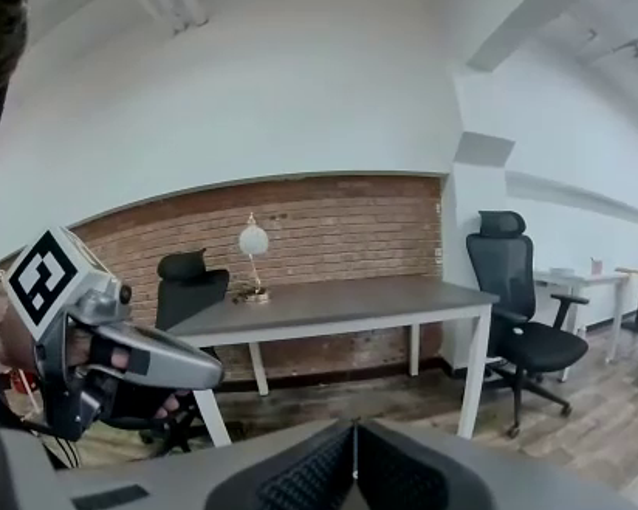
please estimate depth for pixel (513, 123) 1.10 metres or so.
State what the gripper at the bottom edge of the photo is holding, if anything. Nothing that can be seen
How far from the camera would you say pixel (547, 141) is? Approximately 1.31 metres.
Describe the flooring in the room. The floor looks like wood planks in brownish-grey tones.
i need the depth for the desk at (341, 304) 0.83 metres, roughly.
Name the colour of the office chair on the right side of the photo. The office chair on the right is black.
